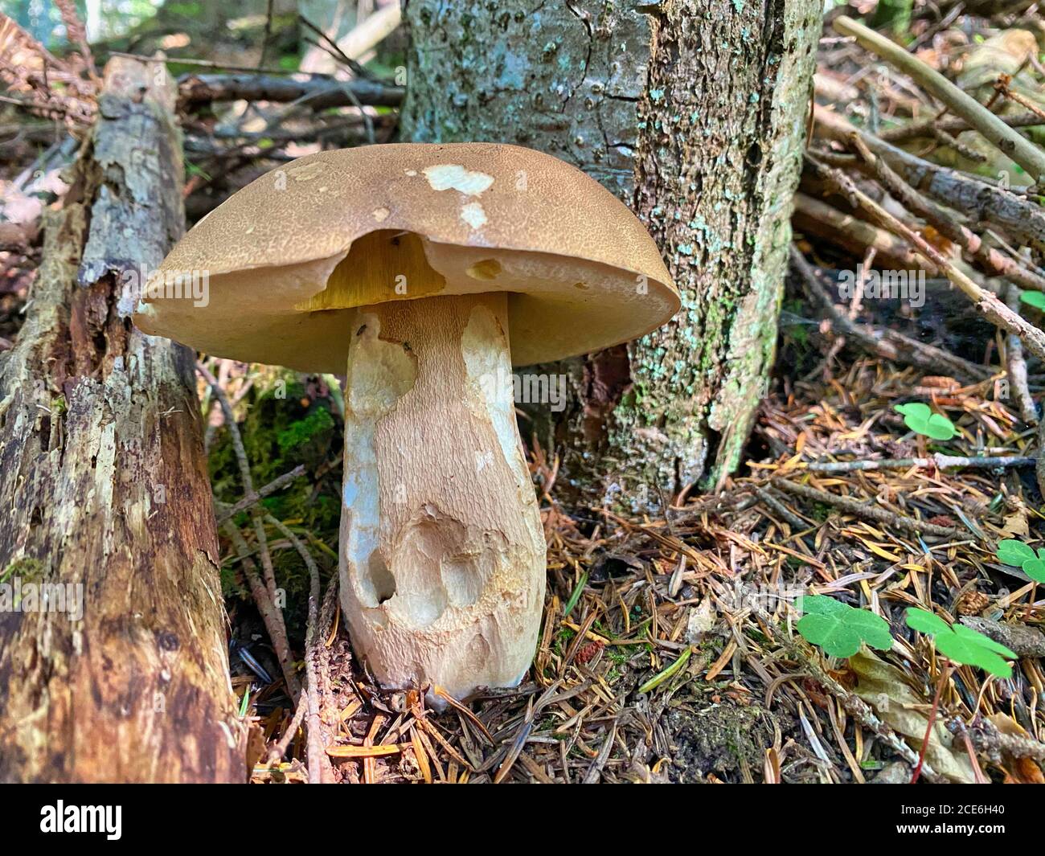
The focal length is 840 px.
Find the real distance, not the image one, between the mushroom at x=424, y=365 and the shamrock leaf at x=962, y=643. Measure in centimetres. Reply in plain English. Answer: In the real scene, the mushroom at x=424, y=365 and the shamrock leaf at x=962, y=643 are separated by 15 centimetres, point to point.
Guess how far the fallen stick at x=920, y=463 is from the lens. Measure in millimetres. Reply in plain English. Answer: The fallen stick at x=920, y=463 is at a depth of 286 millimetres.
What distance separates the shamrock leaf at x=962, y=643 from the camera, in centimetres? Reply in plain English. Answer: The shamrock leaf at x=962, y=643 has a depth from the camera of 20 centimetres.
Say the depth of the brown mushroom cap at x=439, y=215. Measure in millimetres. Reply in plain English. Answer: The brown mushroom cap at x=439, y=215 sits 190 millimetres from the camera.
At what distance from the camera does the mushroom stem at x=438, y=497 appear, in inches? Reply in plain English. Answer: The camera is separated from the mushroom stem at x=438, y=497 by 9 inches.
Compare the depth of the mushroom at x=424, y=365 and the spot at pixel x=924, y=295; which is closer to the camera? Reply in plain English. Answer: Of the spot at pixel x=924, y=295 and the mushroom at x=424, y=365, the one nearer the lens is the mushroom at x=424, y=365.
